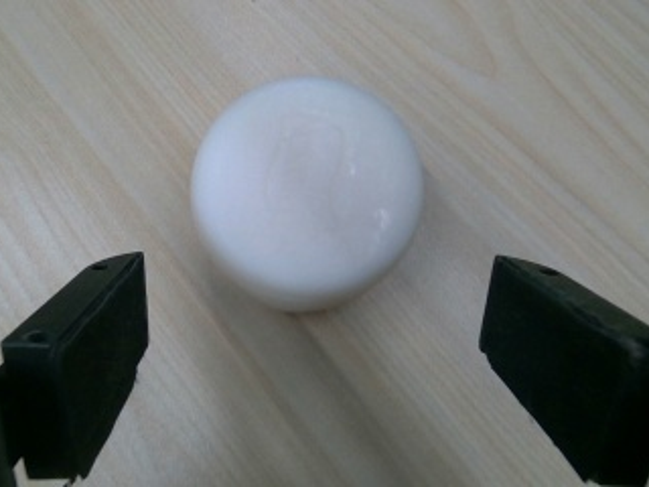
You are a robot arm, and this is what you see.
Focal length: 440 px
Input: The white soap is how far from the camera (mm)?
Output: 118 mm
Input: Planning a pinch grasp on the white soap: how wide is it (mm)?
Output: 64 mm
